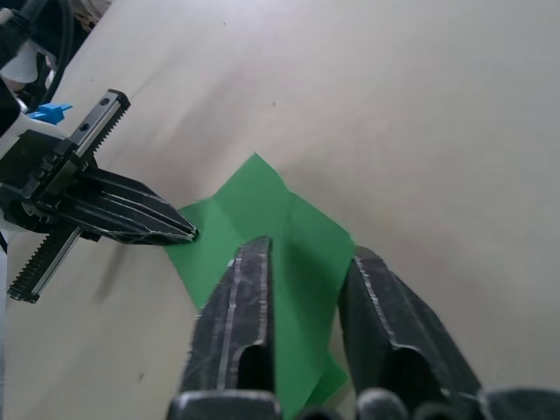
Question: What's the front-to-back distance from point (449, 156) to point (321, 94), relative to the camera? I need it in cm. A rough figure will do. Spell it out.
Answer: five centimetres

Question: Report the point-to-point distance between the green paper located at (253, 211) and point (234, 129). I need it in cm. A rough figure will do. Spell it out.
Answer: six centimetres

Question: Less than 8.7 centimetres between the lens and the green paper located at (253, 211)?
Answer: no

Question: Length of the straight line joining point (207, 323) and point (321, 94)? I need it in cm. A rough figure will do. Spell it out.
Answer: twelve centimetres

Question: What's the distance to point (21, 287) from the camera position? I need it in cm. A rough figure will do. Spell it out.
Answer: seventeen centimetres

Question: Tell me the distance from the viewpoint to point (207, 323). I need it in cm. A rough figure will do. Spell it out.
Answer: six centimetres

